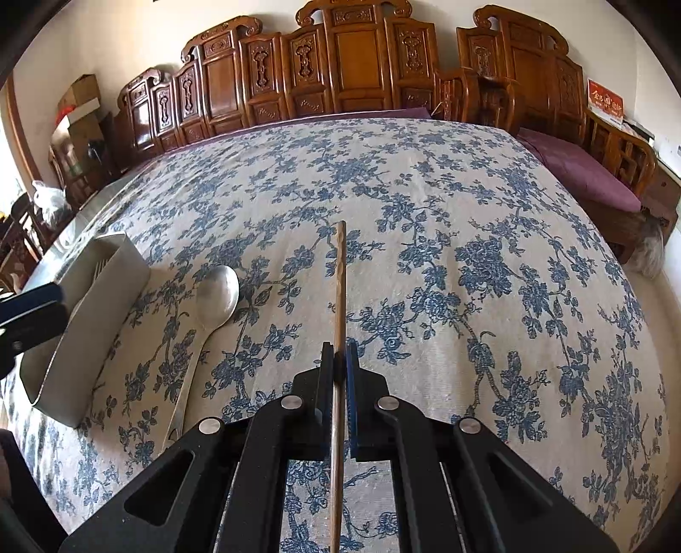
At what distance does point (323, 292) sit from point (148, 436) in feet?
0.564

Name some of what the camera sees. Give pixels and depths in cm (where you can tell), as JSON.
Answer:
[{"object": "tray", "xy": [85, 340]}, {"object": "wooden chopstick", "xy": [339, 277]}, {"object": "metal spoon", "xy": [217, 294], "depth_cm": 18.8}, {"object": "blue-flowered cloth", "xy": [468, 213], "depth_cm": 23.2}]

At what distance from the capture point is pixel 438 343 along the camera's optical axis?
152 millimetres

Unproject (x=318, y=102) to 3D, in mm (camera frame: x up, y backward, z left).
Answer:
(843, -981, 93)

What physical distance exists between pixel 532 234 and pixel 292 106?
47.40 inches

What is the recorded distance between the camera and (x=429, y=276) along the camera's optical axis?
0.613 ft

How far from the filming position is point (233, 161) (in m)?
0.413

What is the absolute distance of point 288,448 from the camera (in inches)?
2.59

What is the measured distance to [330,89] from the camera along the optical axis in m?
0.930

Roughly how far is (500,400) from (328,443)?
11.2cm

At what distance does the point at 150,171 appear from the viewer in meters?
0.544

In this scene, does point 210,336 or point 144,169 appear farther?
point 144,169

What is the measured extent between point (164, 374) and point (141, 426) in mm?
47

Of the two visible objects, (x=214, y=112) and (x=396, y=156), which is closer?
(x=396, y=156)

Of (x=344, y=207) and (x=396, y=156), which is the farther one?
(x=396, y=156)

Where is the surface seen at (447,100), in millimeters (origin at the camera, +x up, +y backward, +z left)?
(635, -668, -369)

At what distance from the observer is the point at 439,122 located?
1.485ft

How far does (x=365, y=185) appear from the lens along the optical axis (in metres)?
0.284
